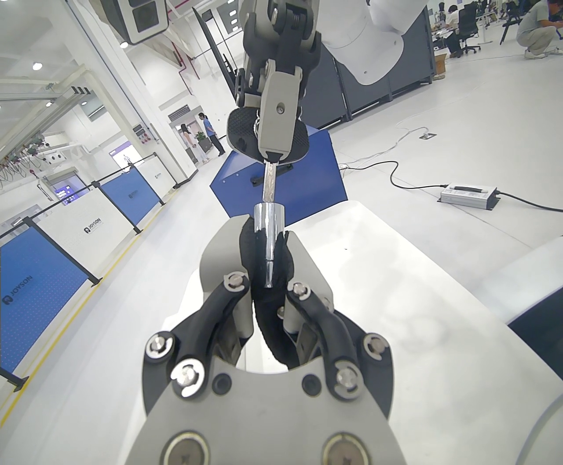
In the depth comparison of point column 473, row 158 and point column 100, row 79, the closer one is point column 473, row 158.
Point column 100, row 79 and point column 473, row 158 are 6.45 m apart.
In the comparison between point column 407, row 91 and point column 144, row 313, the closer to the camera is point column 144, row 313.
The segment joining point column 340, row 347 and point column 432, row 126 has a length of 3.04 m.
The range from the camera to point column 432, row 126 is 2.20 m.
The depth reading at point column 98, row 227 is 3.37 m.
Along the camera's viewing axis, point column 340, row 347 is 0.07 m out.
